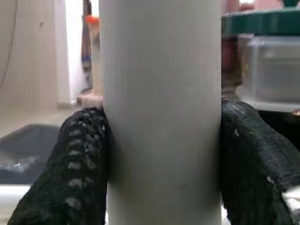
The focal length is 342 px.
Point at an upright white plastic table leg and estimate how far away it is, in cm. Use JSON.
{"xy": [157, 68], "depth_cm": 7.9}
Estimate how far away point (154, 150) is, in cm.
8.3
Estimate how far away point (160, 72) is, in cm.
7.9
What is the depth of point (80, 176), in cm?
6.5
